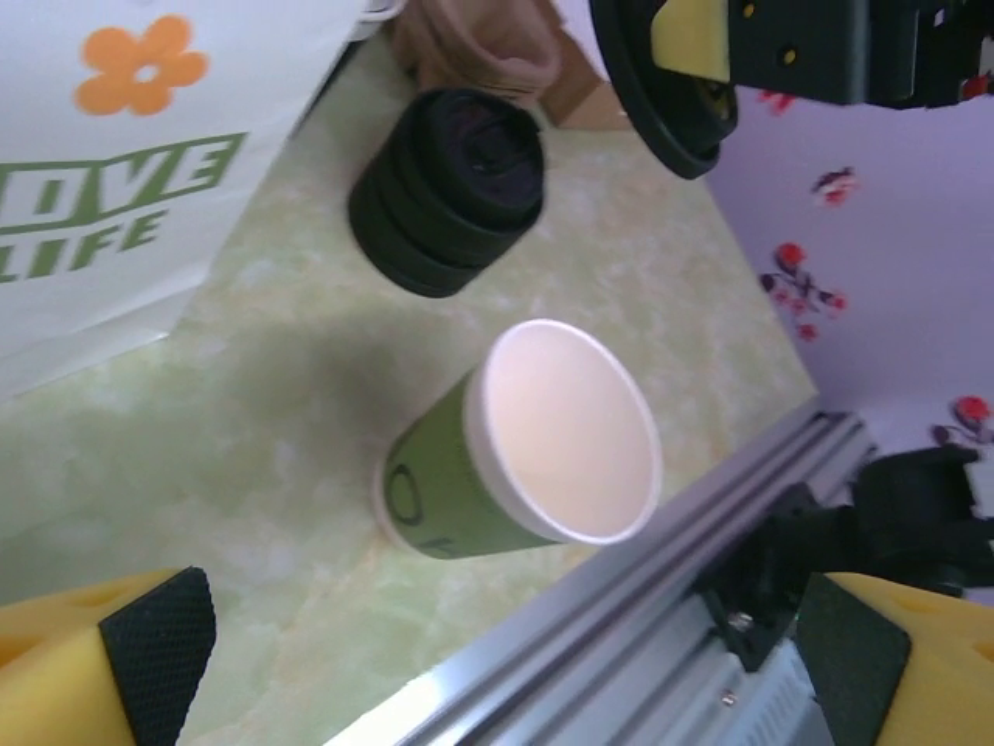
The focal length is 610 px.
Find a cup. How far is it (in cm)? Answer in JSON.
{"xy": [536, 454], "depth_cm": 26.5}
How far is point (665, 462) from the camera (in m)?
0.439
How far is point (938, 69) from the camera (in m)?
0.183
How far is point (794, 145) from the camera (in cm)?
68.7
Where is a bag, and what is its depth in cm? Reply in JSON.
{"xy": [149, 112], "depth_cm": 12.6}
